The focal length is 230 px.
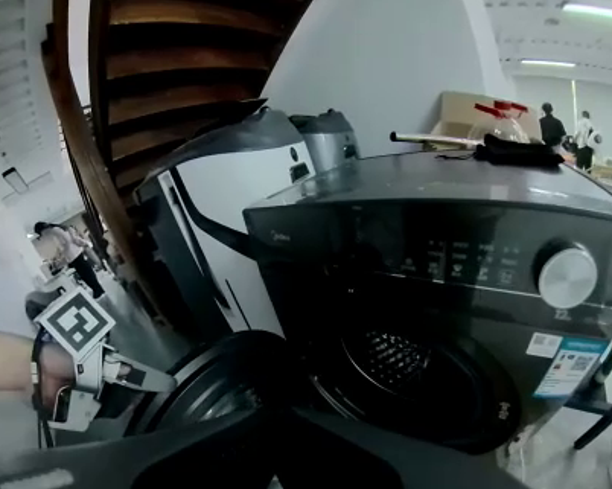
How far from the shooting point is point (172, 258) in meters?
0.876

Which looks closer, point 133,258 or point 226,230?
point 226,230

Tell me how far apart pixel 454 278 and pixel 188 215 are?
29.46 inches

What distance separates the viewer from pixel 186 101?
132.7cm

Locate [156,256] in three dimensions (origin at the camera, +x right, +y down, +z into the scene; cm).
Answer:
(-116.3, 5.5, 159.3)

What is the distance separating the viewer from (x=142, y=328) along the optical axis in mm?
1796

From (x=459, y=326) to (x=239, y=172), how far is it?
62.2cm

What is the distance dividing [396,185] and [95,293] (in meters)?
4.554

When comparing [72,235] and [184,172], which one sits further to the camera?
[72,235]

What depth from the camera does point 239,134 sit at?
64.1cm

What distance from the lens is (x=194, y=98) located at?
1366mm

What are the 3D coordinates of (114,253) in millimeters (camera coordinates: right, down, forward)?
(-1550, 6, 1541)

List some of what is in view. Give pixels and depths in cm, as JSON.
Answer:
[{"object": "dark washing machine", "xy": [469, 293], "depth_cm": 23.2}]

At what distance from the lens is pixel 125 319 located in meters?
2.065

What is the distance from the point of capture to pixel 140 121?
1166mm

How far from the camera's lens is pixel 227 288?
796 millimetres

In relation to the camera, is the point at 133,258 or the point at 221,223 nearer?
the point at 221,223

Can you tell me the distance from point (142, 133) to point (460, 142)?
1.769 m
